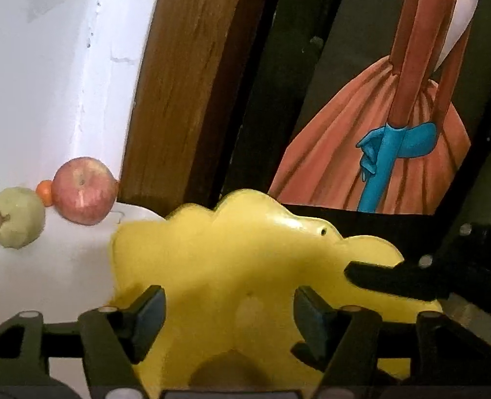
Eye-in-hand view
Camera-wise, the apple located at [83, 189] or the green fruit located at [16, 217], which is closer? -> the green fruit
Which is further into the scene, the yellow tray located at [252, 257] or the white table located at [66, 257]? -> the white table
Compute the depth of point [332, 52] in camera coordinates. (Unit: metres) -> 0.575 meters
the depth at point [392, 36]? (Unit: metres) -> 0.598 meters
